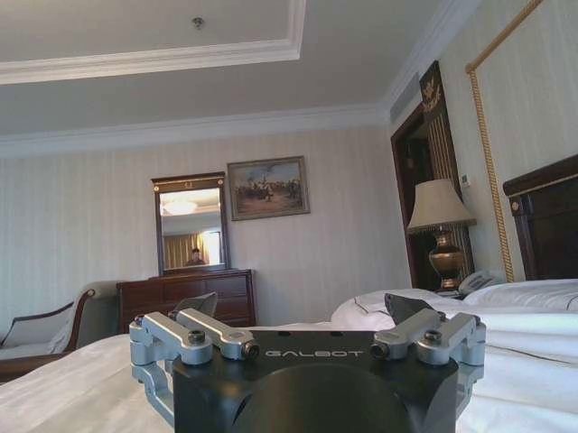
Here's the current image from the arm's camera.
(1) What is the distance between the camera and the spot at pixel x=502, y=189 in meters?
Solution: 1.90
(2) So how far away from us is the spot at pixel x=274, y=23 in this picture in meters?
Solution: 2.41
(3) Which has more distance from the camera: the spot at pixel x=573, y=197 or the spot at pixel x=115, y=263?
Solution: spot at pixel x=115, y=263
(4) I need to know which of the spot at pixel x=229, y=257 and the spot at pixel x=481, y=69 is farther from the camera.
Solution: spot at pixel x=229, y=257
